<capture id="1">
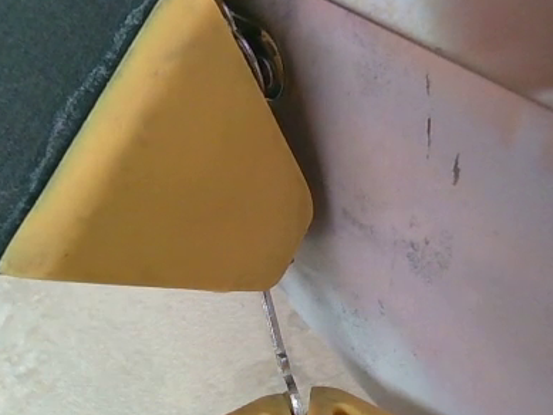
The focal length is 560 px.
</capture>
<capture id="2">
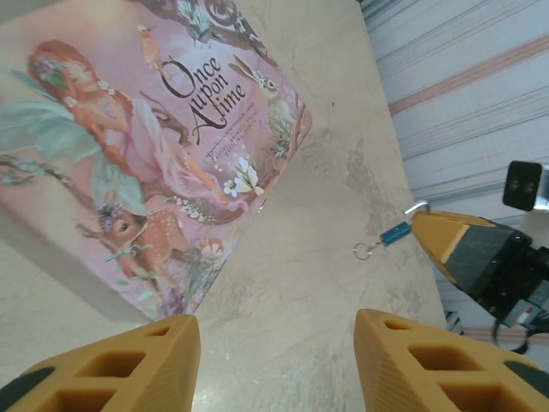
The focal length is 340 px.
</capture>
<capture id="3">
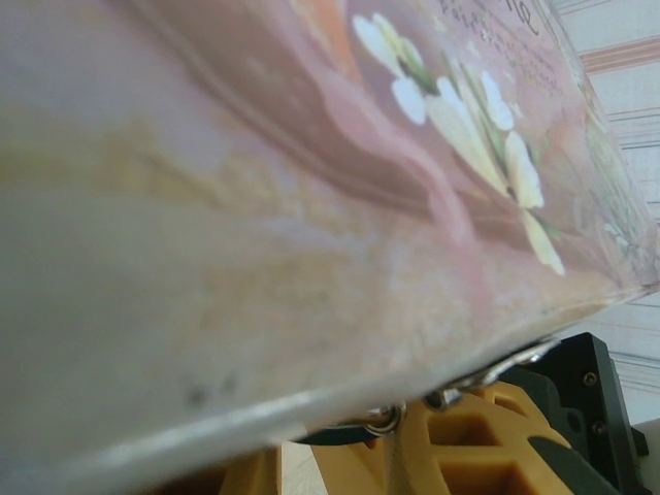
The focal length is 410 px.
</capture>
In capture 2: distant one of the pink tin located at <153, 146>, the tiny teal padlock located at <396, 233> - the tiny teal padlock
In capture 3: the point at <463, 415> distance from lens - 2.7 inches
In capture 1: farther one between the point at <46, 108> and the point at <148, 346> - the point at <148, 346>
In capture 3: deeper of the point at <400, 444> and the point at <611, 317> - the point at <611, 317>
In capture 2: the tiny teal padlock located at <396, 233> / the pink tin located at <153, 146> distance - 8.4 inches
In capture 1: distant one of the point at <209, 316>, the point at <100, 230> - the point at <209, 316>
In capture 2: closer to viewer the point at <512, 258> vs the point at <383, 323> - the point at <383, 323>
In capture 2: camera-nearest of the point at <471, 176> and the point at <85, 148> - the point at <85, 148>
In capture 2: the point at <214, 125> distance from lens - 9.8 inches
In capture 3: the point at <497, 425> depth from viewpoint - 2.6 inches
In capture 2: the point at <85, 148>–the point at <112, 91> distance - 1.6 inches
